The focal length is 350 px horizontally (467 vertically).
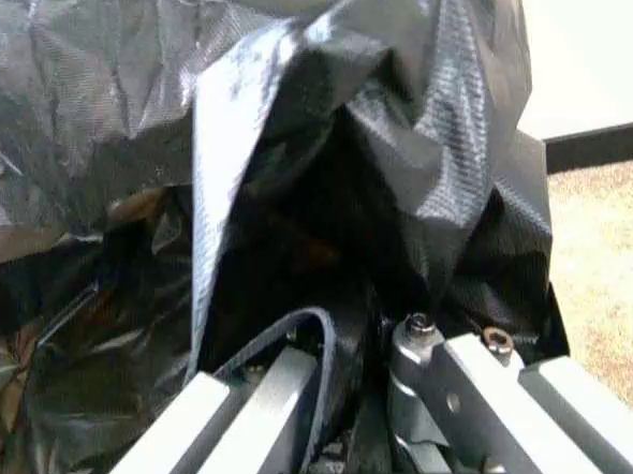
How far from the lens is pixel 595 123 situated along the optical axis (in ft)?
1.860

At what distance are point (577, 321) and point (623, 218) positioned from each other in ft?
0.590

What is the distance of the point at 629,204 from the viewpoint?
53.8 cm

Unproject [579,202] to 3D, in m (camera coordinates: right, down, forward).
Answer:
(0.416, -0.041, 0.561)

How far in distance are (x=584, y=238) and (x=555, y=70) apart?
192mm

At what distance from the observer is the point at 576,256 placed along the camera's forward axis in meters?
0.502

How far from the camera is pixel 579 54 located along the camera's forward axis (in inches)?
20.32

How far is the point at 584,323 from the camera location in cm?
44.3

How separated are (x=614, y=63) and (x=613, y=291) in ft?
0.834

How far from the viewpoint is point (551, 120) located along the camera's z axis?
0.568 metres

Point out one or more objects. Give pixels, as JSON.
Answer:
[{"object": "bag", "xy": [288, 164]}]

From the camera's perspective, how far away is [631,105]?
1.802ft

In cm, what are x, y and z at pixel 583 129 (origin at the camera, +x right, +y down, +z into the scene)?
(42.9, -13.0, 57.3)

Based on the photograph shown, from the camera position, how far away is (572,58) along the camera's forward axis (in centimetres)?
51.9

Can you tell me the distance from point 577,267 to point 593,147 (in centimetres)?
19.5
